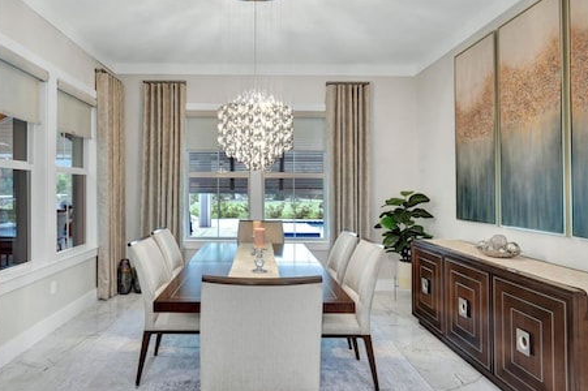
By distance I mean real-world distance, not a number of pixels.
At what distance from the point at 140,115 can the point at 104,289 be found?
2.21 m

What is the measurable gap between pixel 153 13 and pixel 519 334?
3.71m

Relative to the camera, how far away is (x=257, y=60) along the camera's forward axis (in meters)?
5.02

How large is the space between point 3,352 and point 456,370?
3.28 m

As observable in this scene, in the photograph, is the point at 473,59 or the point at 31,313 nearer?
the point at 31,313

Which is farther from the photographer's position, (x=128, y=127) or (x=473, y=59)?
(x=128, y=127)

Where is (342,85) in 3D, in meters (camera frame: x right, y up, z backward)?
(0.59, 1.41, -5.33)

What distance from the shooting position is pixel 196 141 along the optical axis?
17.9 ft

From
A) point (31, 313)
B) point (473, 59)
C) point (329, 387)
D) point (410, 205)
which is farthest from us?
point (410, 205)

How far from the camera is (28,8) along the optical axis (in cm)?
310

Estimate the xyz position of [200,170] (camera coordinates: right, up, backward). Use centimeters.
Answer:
(-129, 35, -552)

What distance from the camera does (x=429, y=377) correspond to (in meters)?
2.95

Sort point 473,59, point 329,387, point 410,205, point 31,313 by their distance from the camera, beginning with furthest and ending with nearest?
point 410,205 > point 473,59 > point 31,313 > point 329,387

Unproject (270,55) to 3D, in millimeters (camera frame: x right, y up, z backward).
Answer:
(-291, 1653, -4831)

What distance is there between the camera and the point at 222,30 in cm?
402

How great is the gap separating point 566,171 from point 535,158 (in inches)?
12.9

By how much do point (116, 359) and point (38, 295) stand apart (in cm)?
100

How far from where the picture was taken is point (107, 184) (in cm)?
446

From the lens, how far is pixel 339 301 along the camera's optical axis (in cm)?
218

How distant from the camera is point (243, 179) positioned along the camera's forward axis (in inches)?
217

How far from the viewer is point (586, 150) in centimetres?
267

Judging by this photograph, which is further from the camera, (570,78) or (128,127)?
(128,127)

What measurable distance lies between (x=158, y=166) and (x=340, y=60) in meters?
2.62
